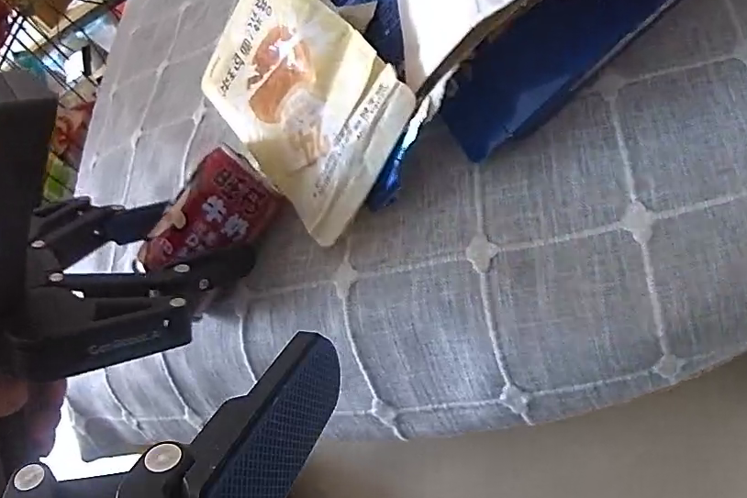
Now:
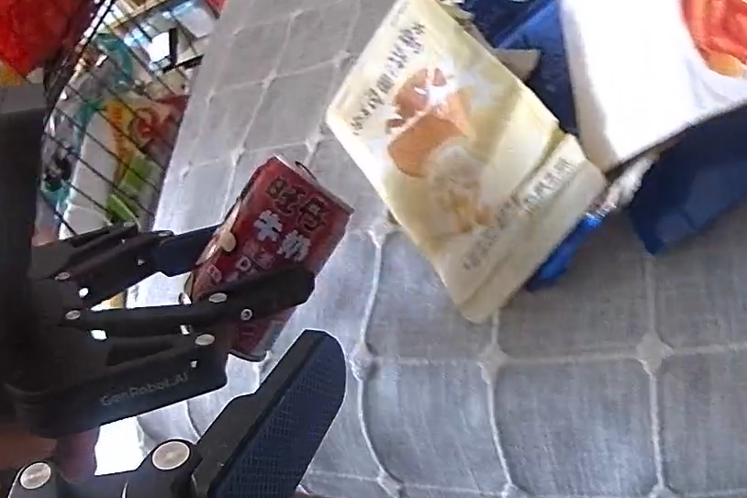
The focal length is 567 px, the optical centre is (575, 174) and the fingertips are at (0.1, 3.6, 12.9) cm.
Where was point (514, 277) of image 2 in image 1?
[353, 198]
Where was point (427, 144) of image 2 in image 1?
[279, 93]
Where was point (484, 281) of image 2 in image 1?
[329, 206]
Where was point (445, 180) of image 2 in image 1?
[294, 121]
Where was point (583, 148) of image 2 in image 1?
[400, 73]
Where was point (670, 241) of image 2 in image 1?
[491, 151]
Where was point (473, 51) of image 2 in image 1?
[312, 6]
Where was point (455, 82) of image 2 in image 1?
[298, 34]
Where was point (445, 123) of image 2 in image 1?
[292, 72]
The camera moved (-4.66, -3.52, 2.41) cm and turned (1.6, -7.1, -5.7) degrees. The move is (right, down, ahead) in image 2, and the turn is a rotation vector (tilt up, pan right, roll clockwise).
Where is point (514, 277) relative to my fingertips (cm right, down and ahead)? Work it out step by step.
Match in image 1: (353, 198)
Lens distortion: too large to triangulate
Estimated depth ≈ 23.8 cm
Right of the camera = (x - centre x) × depth / focal length = (514 - 575) × 23.8 / 567 = -2.6 cm
Down from the camera = (y - centre y) × depth / focal length = (277 - 174) × 23.8 / 567 = 4.3 cm
From the fingertips = (right, down, depth) - fingertips = (-2.6, 4.3, 23.8) - (0.1, 3.6, 12.9) = (-2.7, 0.7, 10.9) cm
Between the fingers? no
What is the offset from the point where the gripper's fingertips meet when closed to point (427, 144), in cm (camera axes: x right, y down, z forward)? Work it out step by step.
Match in image 1: (279, 93)
Lens distortion: too large to triangulate
Estimated depth ≈ 26.1 cm
Right of the camera ≈ -7.0 cm
Down from the camera ≈ -1.4 cm
From the fingertips = (right, down, depth) - fingertips = (-7.0, -1.4, 26.1) - (0.1, 3.6, 12.9) = (-7.1, -5.0, 13.2) cm
Between the fingers? no
